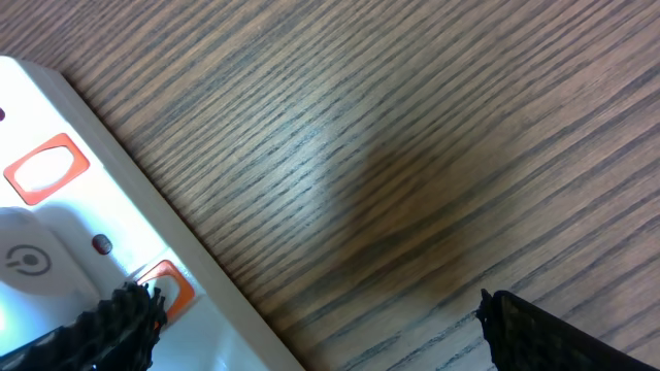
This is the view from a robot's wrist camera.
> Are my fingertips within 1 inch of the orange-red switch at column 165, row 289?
no
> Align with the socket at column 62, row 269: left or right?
Left, I think.
